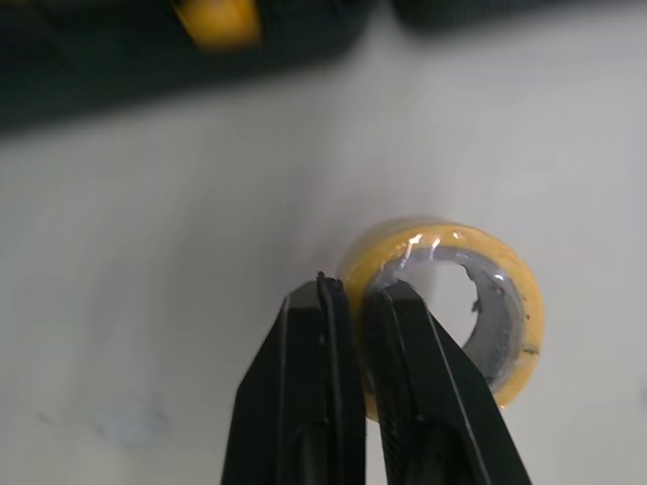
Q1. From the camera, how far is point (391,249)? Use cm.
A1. 8.6 cm

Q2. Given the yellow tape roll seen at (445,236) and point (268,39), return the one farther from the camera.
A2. Point (268,39)

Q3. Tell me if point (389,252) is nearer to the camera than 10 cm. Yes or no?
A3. Yes

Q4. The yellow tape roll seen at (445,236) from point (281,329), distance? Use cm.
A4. 4.1 cm

